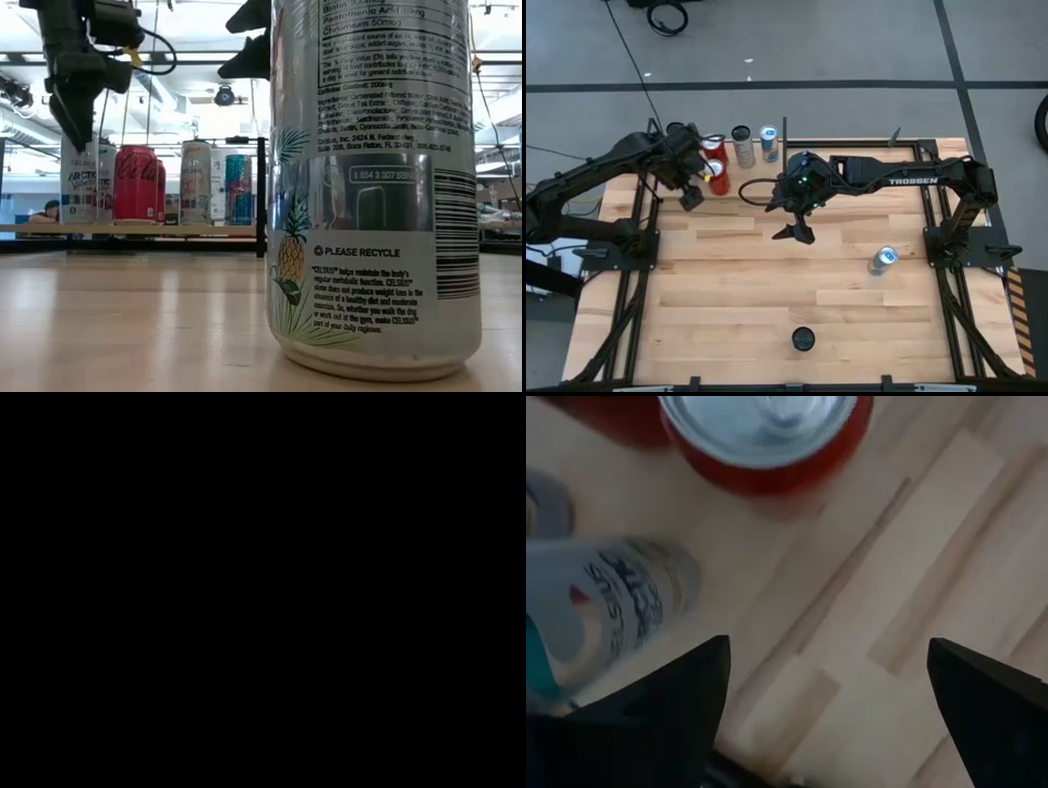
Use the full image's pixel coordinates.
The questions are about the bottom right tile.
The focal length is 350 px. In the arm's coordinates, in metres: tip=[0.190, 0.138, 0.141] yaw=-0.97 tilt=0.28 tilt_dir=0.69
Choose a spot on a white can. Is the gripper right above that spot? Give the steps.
White can: at (577, 603)
Going straight down, the gripper lands at: (826, 606)
Gap right in the image ≈ -0.091 m
Gap up in the image ≈ 0.016 m
Image right, in the arm's axes = (cos(yaw), sin(yaw)) = (cos(-0.97), sin(-0.97)) = (0.565, -0.825)
Image up, in the arm's axes = (-sin(yaw), cos(yaw)) = (0.825, 0.565)
Move = gap right · image right + gap up · image up = -0.091 · (0.565, -0.825) + 0.016 · (0.825, 0.565) = (-0.038, 0.084) m
New position = tip + move = (0.190, 0.138) + (-0.038, 0.084) = (0.152, 0.222) m
Length of the move = √((-0.038)² + 0.084²) = 0.092 m
Lined up (within 0.02 m)? 0.092 ≥ 0.02, so no
